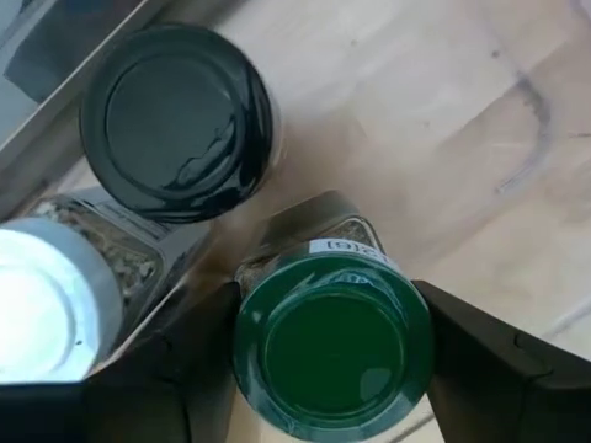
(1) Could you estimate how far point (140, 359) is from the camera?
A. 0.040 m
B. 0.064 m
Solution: B. 0.064 m
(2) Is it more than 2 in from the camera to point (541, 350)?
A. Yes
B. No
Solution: A. Yes
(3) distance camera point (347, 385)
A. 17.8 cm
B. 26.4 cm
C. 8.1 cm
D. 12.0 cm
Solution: C. 8.1 cm
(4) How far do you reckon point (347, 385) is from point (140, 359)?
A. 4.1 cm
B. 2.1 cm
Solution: A. 4.1 cm
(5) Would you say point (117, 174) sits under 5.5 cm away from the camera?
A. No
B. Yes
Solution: A. No
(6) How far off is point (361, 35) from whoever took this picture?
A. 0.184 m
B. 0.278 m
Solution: A. 0.184 m
